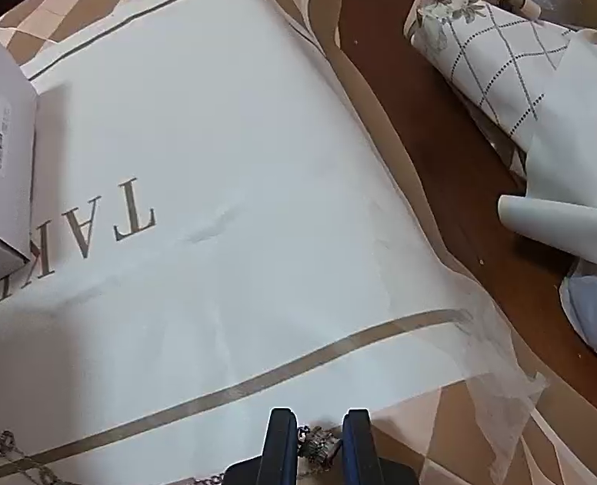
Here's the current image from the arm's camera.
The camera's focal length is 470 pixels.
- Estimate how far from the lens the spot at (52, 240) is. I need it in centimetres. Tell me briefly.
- Estimated at 19.3 cm.
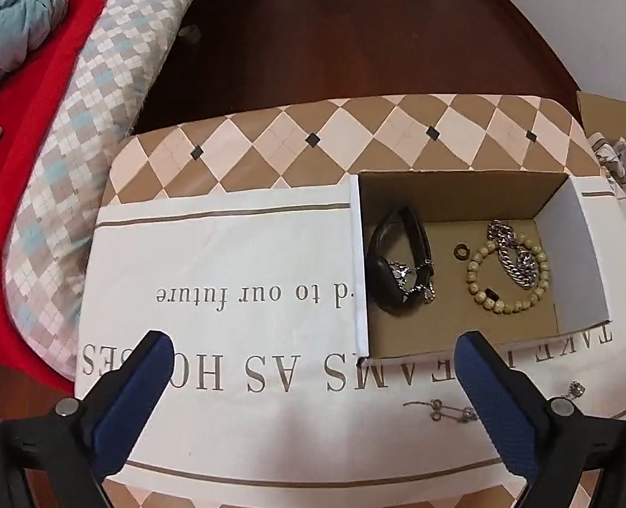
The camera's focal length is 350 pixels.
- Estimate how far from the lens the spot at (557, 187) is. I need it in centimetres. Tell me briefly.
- Estimated at 22.9 cm.
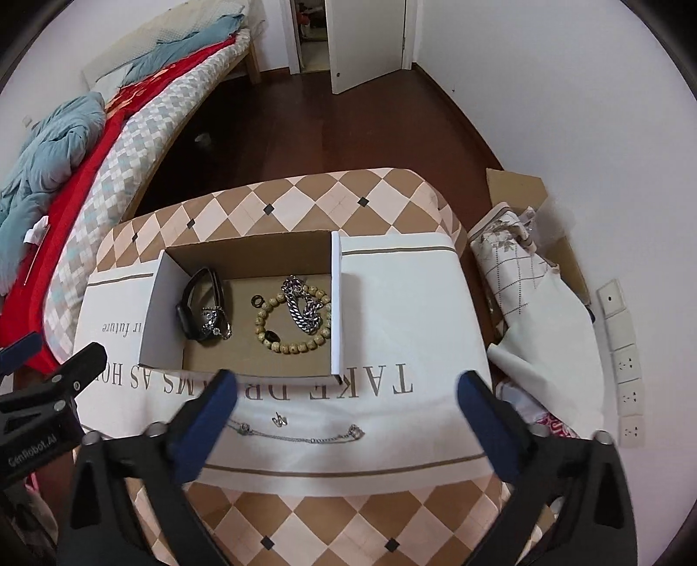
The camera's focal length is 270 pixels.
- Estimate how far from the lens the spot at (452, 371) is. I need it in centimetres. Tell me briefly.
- Estimated at 24.0 cm.
